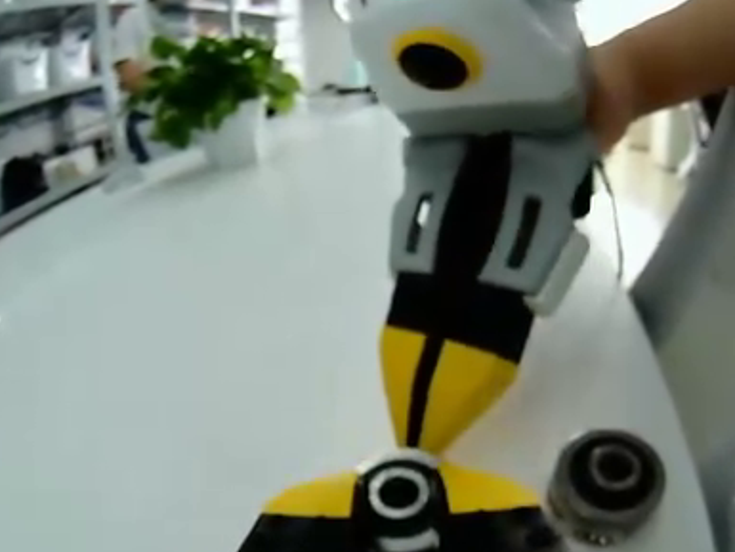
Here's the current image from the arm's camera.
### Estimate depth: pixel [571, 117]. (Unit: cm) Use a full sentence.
The depth of pixel [571, 117] is 11.9 cm.

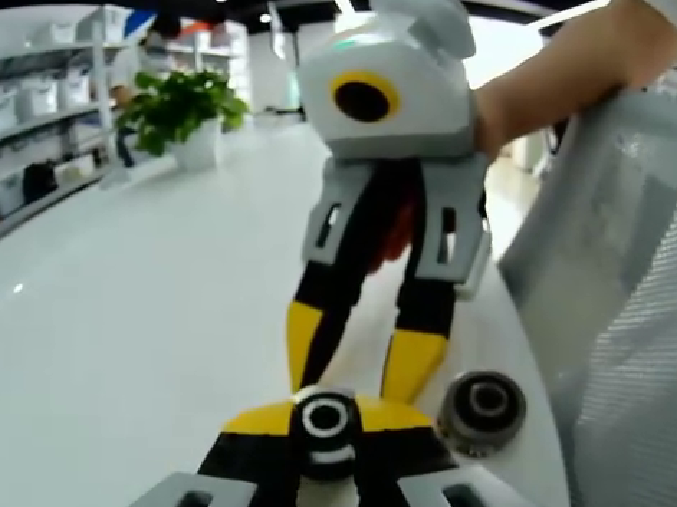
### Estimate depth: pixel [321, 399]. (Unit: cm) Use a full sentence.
The depth of pixel [321, 399] is 12.3 cm.

